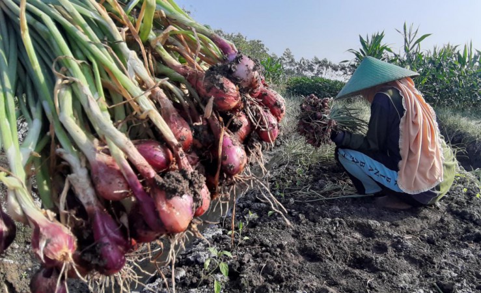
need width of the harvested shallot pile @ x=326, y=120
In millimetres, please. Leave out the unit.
261
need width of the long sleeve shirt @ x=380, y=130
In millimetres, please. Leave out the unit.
415
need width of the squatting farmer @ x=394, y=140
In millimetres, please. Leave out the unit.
604
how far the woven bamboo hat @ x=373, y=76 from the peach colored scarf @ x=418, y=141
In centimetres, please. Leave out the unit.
44.0
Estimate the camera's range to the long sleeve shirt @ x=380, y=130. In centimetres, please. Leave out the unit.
284.5
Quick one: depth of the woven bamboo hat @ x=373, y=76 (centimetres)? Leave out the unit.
279.9
